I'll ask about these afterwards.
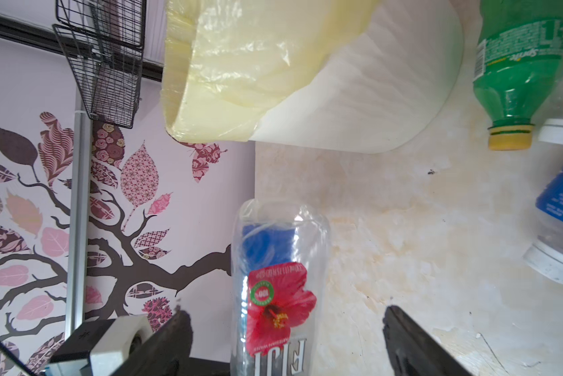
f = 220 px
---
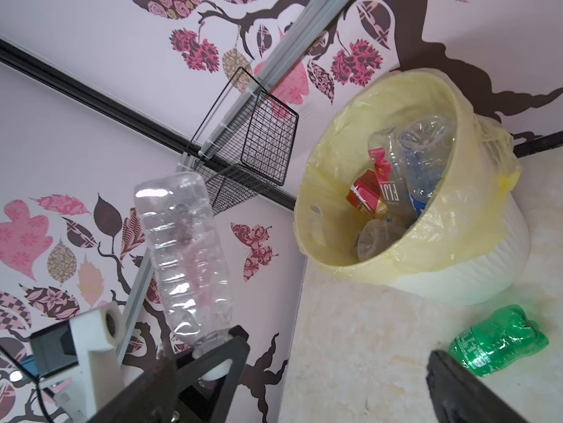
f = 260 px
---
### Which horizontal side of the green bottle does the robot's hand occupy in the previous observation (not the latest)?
left

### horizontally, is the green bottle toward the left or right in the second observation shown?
right

